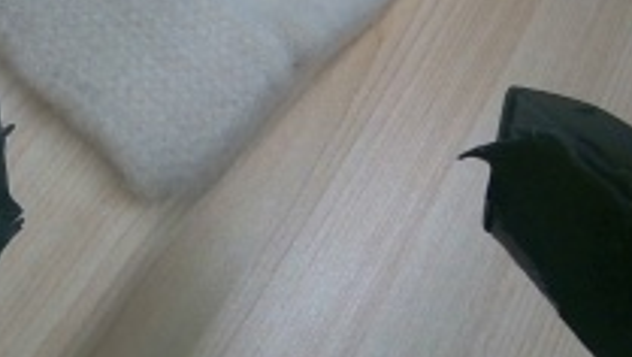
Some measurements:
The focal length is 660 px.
Question: Point (74, 173) to point (170, 234), how far? (Unit: mm) A rough figure will do.
Answer: Best guess: 28 millimeters.

Question: Point (316, 273) to point (198, 195), how far? (Unit: mm) A rough figure will do.
Answer: Best guess: 36 millimeters.

Question: Point (261, 152) to point (515, 228), how far? (Unit: mm) A rough figure will do.
Answer: Best guess: 81 millimeters.

Question: I'd like the distance from the camera to point (170, 234). (Unit: mm) A rough figure will do.
Answer: About 157 millimeters.

Question: What's the camera's distance to point (74, 173)? (Unit: mm) A rough figure will do.
Answer: About 151 millimeters.

